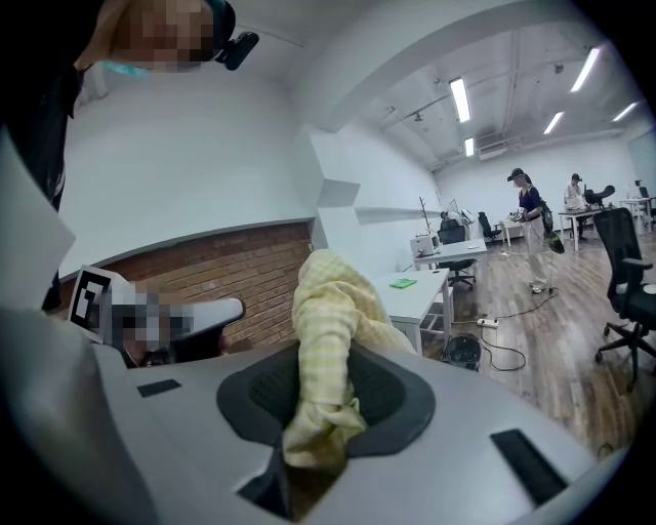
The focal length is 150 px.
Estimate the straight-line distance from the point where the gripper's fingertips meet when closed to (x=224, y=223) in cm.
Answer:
88.7

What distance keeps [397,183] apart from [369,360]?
8.772 ft

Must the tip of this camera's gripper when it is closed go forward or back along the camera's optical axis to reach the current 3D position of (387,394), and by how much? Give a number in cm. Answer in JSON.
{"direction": "back", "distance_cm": 4.6}

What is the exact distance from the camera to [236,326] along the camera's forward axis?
2.695 feet

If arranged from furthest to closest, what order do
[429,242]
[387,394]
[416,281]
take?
[429,242], [416,281], [387,394]

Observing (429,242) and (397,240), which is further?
(397,240)

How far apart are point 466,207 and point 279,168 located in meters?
5.539

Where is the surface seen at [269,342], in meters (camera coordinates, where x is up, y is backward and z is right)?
(-0.526, -0.929, -0.393)

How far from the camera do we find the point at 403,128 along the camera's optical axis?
7.364 feet

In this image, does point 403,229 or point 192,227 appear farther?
point 403,229

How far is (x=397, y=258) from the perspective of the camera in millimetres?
2053

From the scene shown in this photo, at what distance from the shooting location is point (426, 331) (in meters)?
1.379

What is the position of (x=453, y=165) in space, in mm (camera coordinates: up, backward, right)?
(3166, -3678, 4028)

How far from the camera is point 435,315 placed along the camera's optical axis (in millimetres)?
1569

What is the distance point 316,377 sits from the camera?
0.279 feet

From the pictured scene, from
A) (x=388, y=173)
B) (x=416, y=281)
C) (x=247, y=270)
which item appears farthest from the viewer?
(x=388, y=173)

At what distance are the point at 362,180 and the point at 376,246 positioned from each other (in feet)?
2.512

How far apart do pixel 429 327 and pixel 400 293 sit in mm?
942

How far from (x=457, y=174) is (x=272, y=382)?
6230 millimetres

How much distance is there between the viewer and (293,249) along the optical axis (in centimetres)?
113.3

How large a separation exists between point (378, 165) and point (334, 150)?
1.168 m

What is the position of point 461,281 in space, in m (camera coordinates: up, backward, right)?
(-0.291, -2.094, 2.207)

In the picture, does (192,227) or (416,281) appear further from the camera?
(416,281)

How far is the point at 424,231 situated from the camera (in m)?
3.017

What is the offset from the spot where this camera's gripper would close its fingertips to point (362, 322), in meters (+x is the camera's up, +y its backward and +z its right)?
(0.009, -0.005, 0.033)

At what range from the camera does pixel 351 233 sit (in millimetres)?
1250

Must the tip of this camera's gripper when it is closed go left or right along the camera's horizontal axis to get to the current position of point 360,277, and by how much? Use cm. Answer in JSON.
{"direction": "right", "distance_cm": 3.3}
